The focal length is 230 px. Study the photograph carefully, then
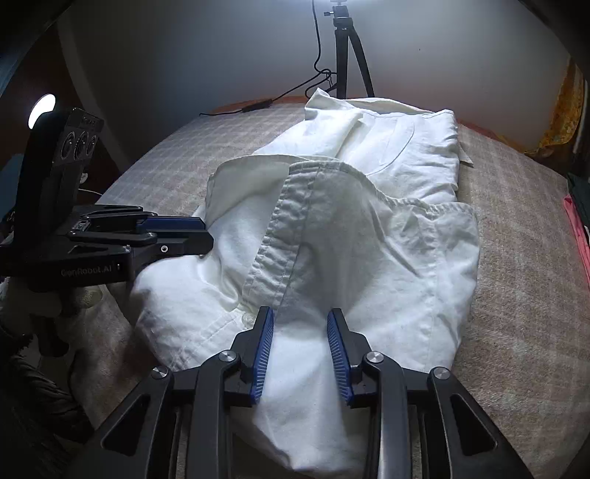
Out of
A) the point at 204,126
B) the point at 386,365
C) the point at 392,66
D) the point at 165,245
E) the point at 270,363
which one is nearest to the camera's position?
the point at 386,365

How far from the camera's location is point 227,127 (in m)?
0.382

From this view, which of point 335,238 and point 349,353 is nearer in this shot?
point 349,353

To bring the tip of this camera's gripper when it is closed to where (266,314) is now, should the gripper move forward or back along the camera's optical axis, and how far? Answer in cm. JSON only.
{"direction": "back", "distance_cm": 2.8}

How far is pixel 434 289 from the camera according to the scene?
10.6 centimetres

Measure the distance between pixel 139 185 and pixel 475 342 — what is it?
1.587 feet

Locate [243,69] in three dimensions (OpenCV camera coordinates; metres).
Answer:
(-0.145, -0.468, 0.428)

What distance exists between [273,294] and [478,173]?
0.864 ft

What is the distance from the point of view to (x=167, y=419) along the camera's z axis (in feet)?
0.147

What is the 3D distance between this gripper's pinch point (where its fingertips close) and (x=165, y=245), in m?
0.101

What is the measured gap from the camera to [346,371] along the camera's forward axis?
0.070 m

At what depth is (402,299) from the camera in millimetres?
109

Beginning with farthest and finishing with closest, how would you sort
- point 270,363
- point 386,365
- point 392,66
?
point 392,66, point 270,363, point 386,365

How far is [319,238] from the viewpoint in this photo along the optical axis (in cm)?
11.0

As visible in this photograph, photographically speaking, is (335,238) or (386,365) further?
(335,238)

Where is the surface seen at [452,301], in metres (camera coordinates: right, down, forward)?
(0.079, 0.025, 0.098)

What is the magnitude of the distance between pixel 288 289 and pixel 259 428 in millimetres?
66

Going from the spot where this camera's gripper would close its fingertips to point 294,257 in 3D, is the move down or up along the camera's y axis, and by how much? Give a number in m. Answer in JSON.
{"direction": "up", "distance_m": 0.035}

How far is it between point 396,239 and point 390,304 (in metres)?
0.041

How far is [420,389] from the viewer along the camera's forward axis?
57 millimetres

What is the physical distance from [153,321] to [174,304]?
0.057 feet

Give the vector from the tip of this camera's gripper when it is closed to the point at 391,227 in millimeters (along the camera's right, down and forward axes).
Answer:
(55, -52, 3)

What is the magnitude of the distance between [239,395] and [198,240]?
0.373 ft

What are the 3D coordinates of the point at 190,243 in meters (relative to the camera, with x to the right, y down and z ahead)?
(-0.076, -0.006, 0.144)

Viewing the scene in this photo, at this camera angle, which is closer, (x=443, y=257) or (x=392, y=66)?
(x=443, y=257)

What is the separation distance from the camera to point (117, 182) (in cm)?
37.7

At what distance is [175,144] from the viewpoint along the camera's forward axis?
39.8 centimetres
